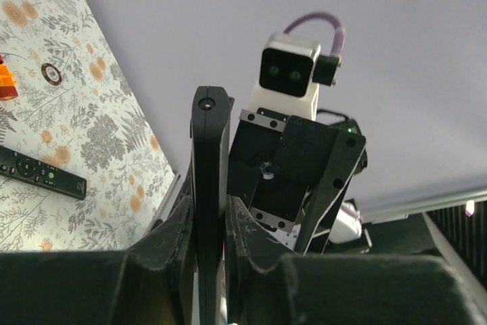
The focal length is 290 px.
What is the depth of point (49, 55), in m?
0.52
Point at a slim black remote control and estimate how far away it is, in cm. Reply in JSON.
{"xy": [12, 164], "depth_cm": 38.7}
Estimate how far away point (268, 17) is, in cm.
66.5
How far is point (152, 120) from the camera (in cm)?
82.8
